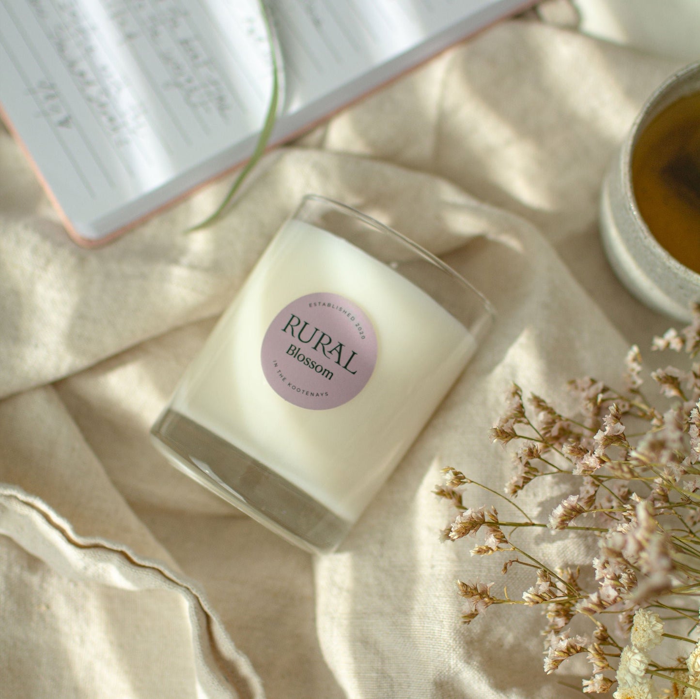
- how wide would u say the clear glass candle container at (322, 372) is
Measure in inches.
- It's about 2.9 in across.
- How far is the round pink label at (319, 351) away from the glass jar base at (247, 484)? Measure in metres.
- That's roughly 0.050 m.
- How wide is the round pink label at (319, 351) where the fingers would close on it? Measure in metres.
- Looks like 0.038 m.
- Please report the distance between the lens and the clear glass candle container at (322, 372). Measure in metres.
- 0.303 m or so.
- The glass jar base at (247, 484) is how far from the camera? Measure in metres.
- About 0.310 m from the camera.
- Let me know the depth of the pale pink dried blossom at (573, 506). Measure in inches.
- Maybe 11.0 in.
